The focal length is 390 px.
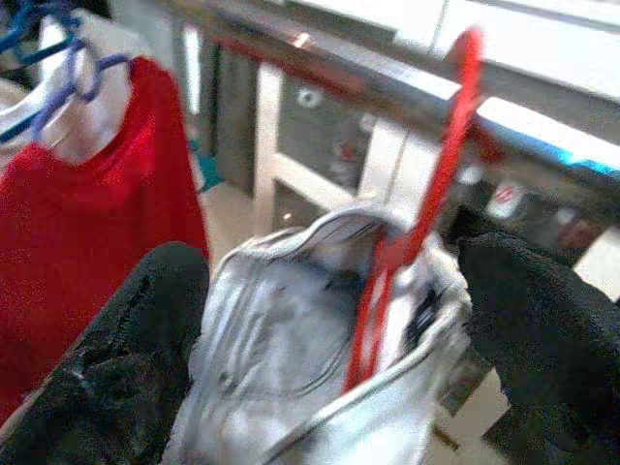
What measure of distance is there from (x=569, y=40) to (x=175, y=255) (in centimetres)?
51.7

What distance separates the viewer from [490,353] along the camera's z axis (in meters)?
0.092

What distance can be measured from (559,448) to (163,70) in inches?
16.05

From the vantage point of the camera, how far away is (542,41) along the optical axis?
0.450 metres

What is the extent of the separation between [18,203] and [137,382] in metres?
0.241

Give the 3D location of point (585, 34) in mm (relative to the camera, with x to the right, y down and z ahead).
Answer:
(299, -209, 422)

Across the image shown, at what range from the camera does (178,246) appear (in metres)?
0.093

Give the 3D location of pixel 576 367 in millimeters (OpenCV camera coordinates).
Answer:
(45, 24, 66)

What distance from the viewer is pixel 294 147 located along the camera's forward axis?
0.895 m

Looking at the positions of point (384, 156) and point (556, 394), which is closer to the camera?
point (556, 394)

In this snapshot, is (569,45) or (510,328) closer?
(510,328)

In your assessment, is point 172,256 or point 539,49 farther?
point 539,49

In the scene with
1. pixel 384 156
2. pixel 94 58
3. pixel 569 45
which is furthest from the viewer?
pixel 384 156

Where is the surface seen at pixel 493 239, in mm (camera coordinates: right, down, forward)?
(43, 3, 91)

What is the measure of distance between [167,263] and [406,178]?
0.625 metres

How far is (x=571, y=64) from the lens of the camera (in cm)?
44.0

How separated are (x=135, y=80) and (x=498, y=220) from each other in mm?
568

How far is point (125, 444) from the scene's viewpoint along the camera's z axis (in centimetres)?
6.2

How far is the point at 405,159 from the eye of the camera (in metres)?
0.655

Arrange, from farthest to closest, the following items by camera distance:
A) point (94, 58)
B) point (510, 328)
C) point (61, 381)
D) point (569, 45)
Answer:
point (569, 45) > point (94, 58) > point (510, 328) > point (61, 381)

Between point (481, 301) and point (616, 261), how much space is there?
520 mm

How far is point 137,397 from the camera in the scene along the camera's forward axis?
0.213 feet

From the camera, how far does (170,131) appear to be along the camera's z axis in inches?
14.83
